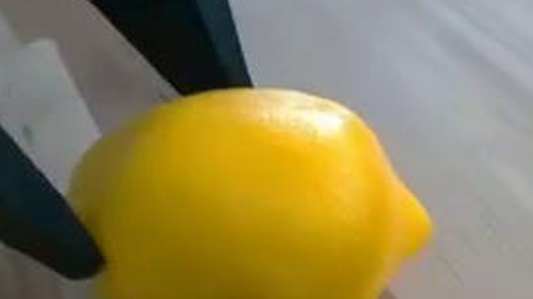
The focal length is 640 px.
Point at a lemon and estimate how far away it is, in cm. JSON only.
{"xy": [256, 221], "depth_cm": 10.3}
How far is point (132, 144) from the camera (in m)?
0.114
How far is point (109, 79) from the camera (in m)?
0.201
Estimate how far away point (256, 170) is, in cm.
10.5
